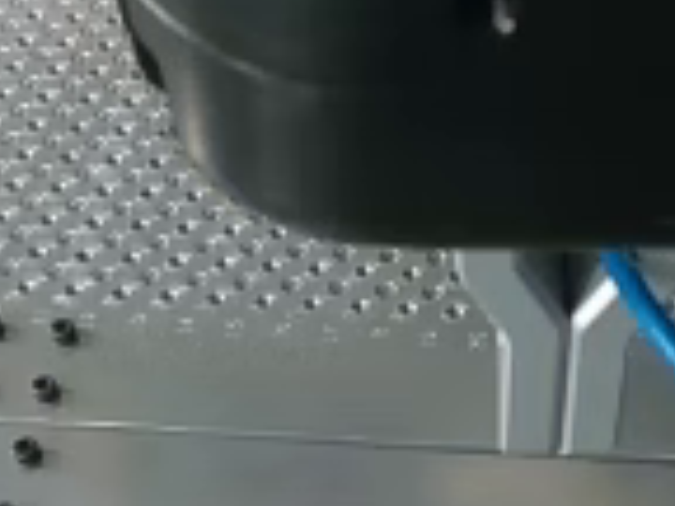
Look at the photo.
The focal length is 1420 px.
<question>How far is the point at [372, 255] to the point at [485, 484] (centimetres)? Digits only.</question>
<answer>12.7</answer>
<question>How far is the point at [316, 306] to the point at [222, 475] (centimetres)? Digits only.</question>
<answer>9.1</answer>
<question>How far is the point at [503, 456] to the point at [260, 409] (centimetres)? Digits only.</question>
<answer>9.7</answer>
